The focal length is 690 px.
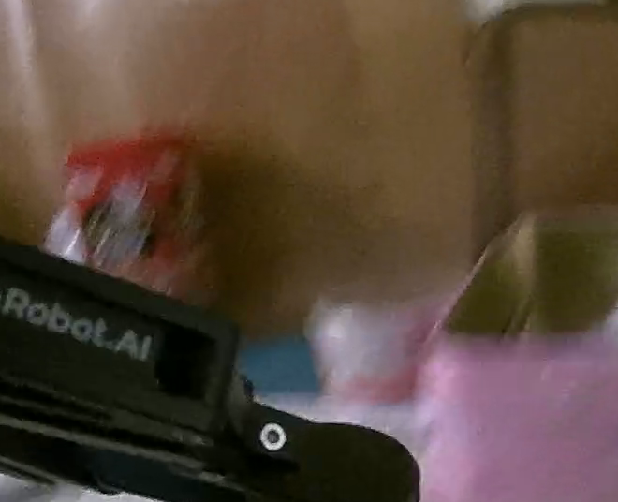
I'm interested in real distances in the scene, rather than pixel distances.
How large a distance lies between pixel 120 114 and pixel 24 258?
0.573 metres

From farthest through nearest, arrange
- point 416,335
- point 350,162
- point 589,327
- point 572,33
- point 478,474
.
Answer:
point 350,162 > point 572,33 > point 589,327 > point 416,335 > point 478,474

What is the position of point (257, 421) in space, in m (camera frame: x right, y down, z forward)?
(-0.009, 0.030, 0.122)

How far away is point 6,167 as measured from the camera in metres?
0.691

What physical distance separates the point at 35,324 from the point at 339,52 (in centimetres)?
50.8

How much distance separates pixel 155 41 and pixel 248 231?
0.647ft

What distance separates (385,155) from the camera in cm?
57.8

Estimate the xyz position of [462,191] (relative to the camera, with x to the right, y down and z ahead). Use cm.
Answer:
(12.4, -5.1, 56.5)

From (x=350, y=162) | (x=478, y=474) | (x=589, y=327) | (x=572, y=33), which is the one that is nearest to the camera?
(x=478, y=474)

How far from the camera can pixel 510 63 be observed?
1.713ft

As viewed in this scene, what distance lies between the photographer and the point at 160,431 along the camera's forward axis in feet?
0.343

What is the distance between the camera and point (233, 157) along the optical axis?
0.616m

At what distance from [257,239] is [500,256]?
255 millimetres

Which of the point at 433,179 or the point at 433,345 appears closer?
the point at 433,345

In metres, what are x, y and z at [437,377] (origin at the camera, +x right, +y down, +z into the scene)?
(0.045, 0.043, 0.238)

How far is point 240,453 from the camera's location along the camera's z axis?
120mm

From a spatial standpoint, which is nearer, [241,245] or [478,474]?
[478,474]

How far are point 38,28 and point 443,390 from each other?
59.0cm

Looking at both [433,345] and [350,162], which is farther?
[350,162]

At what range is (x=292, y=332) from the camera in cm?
62.9

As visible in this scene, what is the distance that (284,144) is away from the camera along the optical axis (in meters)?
0.602

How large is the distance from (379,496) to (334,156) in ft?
1.560

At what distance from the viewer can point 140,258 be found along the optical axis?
0.541 metres
